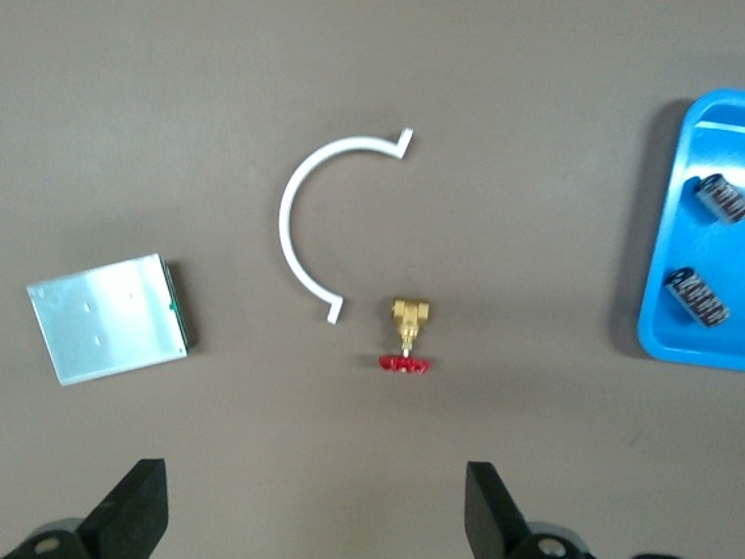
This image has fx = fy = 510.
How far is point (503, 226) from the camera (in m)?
0.51
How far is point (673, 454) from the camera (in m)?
0.56
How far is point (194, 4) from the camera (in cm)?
47.5
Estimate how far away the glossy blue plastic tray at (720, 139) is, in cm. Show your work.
Actual size: about 25.6 cm
Opposite edges: (701, 99), (701, 364)
Size in the image = 364 - 99 = 265 px
Depth = focal length * actual size / size in the image = 510 * 25.6 / 265 = 49.3 cm
